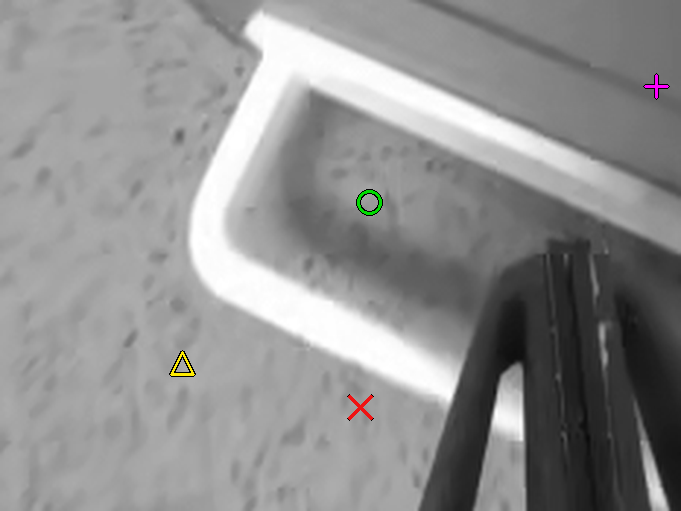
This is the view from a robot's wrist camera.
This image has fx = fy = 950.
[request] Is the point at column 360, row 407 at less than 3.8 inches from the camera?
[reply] No.
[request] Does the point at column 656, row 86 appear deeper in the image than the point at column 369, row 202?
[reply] No.
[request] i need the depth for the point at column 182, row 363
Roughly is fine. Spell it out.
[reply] Ten inches.
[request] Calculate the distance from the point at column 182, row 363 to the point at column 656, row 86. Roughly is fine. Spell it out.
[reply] Six inches.
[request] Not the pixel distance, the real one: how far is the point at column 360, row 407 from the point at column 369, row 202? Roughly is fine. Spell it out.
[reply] Two inches.
